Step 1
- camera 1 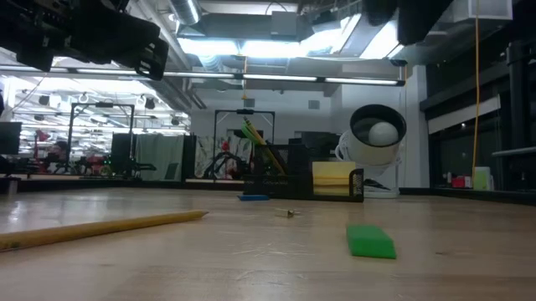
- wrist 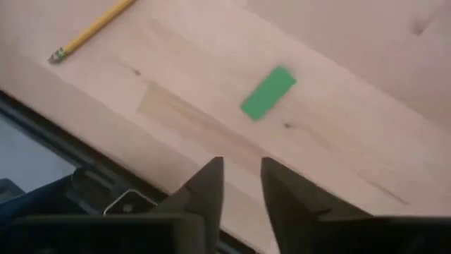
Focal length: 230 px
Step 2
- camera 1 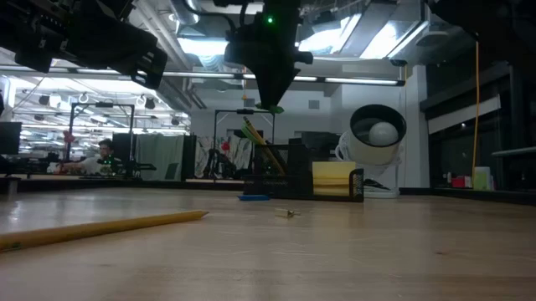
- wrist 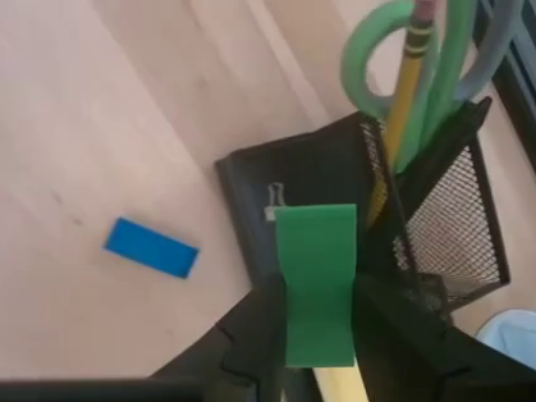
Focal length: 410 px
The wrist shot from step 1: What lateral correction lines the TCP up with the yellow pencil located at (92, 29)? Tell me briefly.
About 13.3 cm to the left, I think.
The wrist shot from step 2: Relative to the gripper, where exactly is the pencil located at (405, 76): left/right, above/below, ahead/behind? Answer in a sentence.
It needs 3.4 cm to the right, 5.5 cm up and 6.4 cm forward.
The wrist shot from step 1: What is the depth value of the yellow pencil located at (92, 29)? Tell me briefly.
Depth: 20.7 cm.
